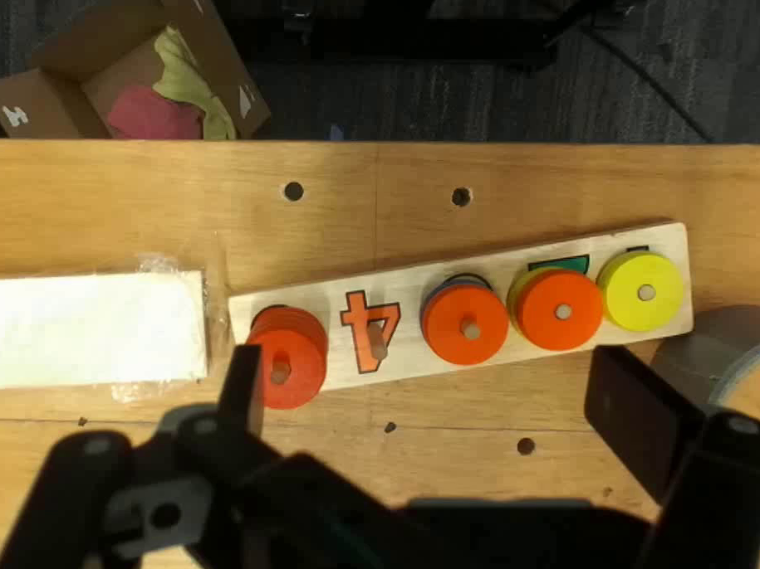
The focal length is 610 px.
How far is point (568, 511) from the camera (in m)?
0.097
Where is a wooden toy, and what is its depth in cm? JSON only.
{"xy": [469, 318], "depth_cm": 26.3}
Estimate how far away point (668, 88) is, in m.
1.165
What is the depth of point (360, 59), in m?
1.158
